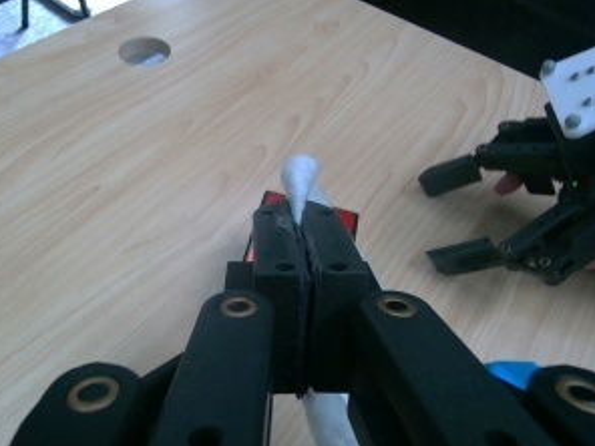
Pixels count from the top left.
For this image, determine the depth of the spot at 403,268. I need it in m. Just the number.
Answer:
0.307
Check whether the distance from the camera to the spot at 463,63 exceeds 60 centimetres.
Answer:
No
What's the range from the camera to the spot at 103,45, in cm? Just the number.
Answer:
40.5
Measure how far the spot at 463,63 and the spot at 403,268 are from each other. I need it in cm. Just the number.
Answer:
27.3
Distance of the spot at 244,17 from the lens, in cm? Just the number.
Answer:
46.6
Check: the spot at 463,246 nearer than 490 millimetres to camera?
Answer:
Yes
